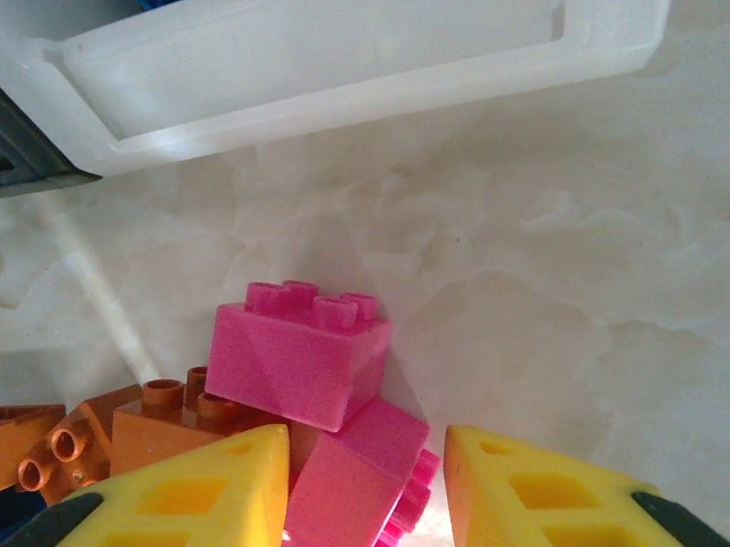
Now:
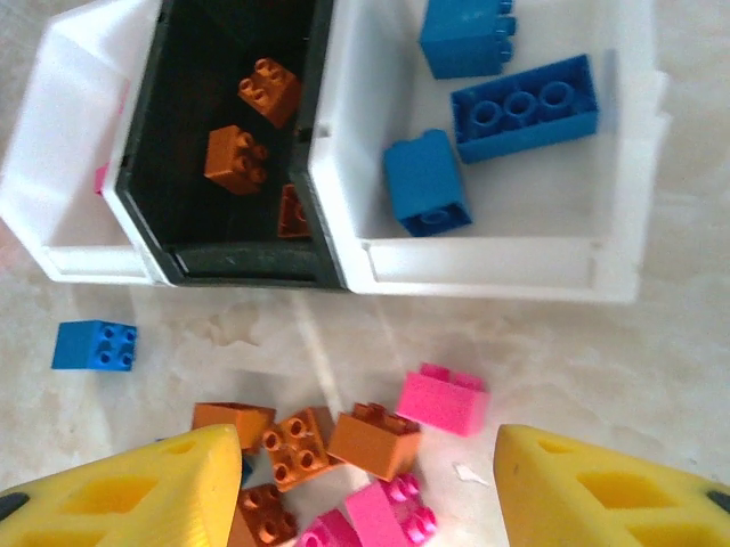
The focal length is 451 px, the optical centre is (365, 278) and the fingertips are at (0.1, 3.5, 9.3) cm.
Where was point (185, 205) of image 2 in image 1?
out of view
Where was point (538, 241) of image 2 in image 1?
out of view
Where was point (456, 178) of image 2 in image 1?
out of view
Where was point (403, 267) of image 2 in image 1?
[161, 89]
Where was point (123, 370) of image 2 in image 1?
out of view
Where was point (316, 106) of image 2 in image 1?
out of view
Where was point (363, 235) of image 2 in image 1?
[42, 30]
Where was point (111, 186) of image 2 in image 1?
out of view
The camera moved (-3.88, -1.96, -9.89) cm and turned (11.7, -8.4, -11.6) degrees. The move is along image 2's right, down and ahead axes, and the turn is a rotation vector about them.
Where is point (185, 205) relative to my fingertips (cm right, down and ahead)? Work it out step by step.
Same point in image 1: out of view, so can't triangulate
Estimated depth ≈ 26.4 cm
Right of the camera = (x - centre x) * depth / focal length = (185 - 365) * 26.4 / 451 = -10.5 cm
Down from the camera = (y - centre y) * depth / focal length = (205 - 278) * 26.4 / 451 = -4.3 cm
Offset = (right, down, depth) - fingertips = (-10.5, -4.3, 26.4) - (0.1, 3.5, 9.3) = (-10.6, -7.8, 17.1) cm
Between the fingers? no
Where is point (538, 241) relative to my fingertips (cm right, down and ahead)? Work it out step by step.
Same point in image 1: out of view, so can't triangulate
Estimated depth ≈ 17.1 cm
Right of the camera = (x - centre x) * depth / focal length = (538 - 365) * 17.1 / 451 = 6.6 cm
Down from the camera = (y - centre y) * depth / focal length = (241 - 278) * 17.1 / 451 = -1.4 cm
Offset = (right, down, depth) - fingertips = (6.6, -1.4, 17.1) - (0.1, 3.5, 9.3) = (6.5, -4.9, 7.8) cm
Between the fingers? no
